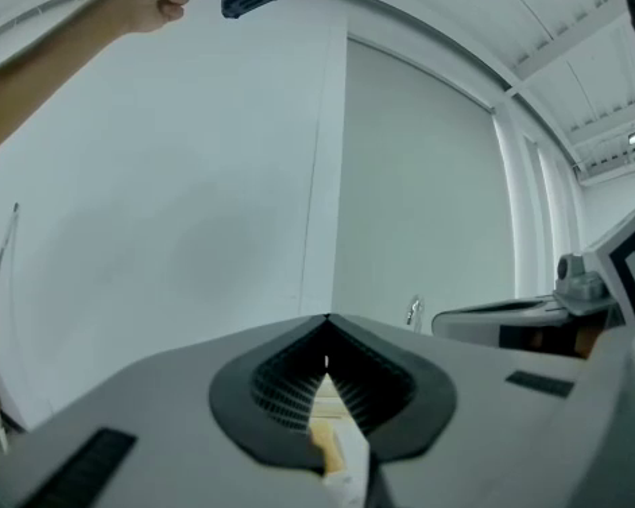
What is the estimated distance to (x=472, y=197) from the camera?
1.034 meters

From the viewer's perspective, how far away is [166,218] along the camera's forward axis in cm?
48.3

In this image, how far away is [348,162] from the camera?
0.793 m

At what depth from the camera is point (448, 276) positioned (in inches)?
37.27

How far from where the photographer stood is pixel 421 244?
2.951ft

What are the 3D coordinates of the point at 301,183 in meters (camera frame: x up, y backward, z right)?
(0.212, -0.589, -0.051)

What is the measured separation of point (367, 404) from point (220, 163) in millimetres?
629

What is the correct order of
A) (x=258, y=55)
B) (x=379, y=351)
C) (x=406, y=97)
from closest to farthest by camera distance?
(x=379, y=351) → (x=258, y=55) → (x=406, y=97)

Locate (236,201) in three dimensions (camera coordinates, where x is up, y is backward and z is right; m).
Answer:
(0.142, -0.536, -0.229)

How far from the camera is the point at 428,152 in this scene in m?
0.936

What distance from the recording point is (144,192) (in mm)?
463

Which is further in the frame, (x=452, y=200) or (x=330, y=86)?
(x=452, y=200)

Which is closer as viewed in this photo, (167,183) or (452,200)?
(167,183)

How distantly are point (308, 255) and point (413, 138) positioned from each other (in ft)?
2.902

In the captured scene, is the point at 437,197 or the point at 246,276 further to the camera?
the point at 437,197

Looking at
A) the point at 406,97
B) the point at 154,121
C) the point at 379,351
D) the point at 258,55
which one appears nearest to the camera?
the point at 379,351

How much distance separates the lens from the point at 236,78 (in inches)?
20.96

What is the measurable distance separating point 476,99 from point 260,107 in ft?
6.031

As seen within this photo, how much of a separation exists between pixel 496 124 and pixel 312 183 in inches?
77.39

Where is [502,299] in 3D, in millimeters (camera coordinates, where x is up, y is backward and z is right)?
(-366, -1100, 1241)

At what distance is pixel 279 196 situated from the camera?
56.9cm

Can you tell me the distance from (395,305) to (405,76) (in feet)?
4.520

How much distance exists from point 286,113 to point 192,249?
20.64 inches
